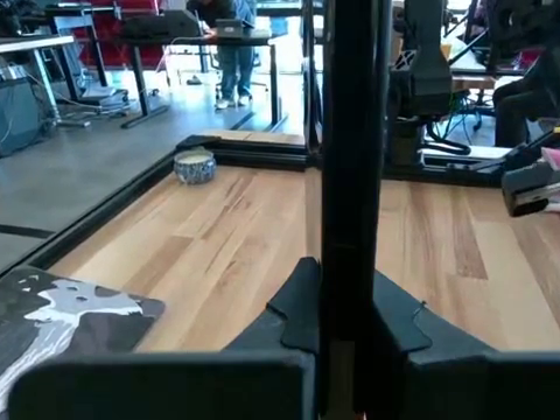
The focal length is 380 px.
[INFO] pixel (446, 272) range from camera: 38 centimeters
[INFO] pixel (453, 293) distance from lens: 35 centimeters
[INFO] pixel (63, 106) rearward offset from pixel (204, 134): 331 centimeters
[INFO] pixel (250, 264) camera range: 41 centimeters
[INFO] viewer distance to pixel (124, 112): 413 centimeters
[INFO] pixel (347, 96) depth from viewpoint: 7 centimeters
